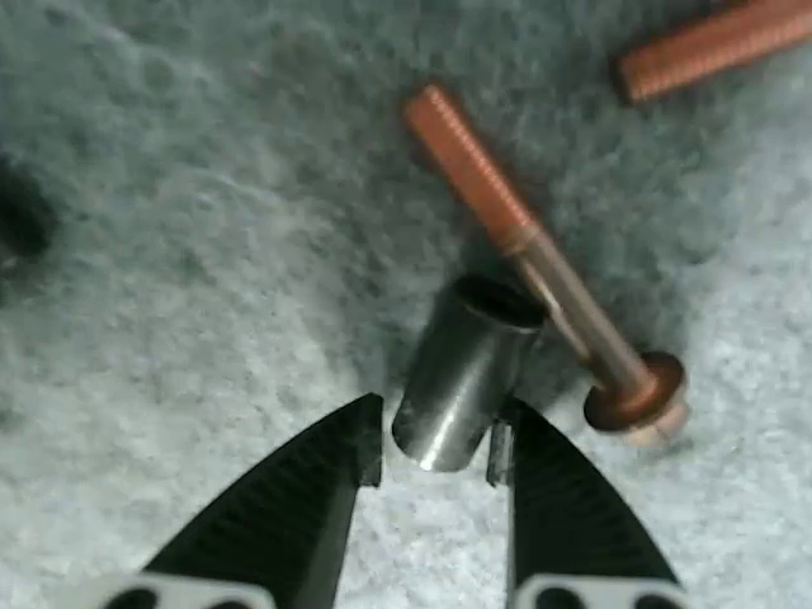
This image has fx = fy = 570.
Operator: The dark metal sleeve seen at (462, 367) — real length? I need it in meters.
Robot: ~0.038 meters
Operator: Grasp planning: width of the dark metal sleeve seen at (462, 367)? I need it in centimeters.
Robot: ~2.0 centimeters
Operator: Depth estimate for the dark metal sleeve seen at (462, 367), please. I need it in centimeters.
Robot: ~10.5 centimeters
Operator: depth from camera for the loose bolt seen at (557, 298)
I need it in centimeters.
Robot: ~10.2 centimeters
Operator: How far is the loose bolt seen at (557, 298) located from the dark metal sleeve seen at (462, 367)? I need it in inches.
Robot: ~0.8 inches
